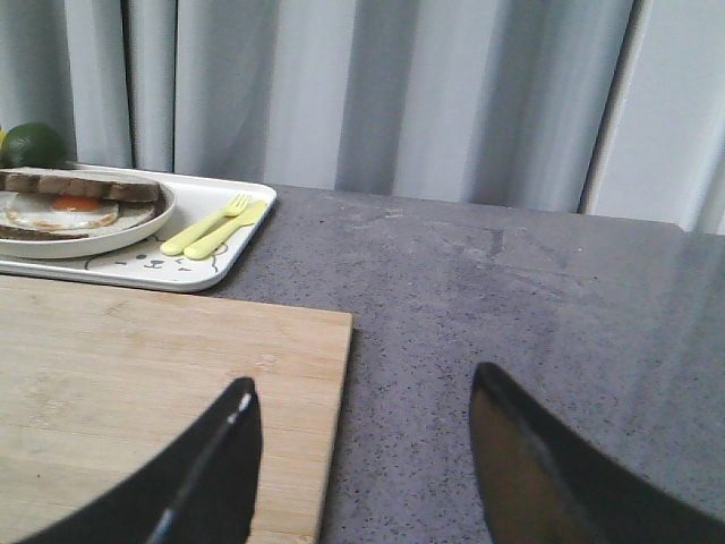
1. From the camera's point of view, is the spot at pixel (508, 339) or the spot at pixel (499, 425) farther away?
A) the spot at pixel (499, 425) B) the spot at pixel (508, 339)
B
2. Quick one: depth of the spot at pixel (482, 263)?
A) 115.9 cm B) 14.2 cm C) 28.6 cm D) 57.6 cm
D
3. distance from camera to the spot at pixel (670, 176)?
A) 133.4 cm B) 477.1 cm C) 70.6 cm D) 252.3 cm
C
4. Which one is closer to the lens, the spot at pixel (566, 296) or the spot at pixel (121, 391), in this image?
A) the spot at pixel (566, 296) B) the spot at pixel (121, 391)
B
5. what depth is the spot at pixel (627, 459) at
A) 105.4 cm B) 49.4 cm C) 33.9 cm D) 72.2 cm
C
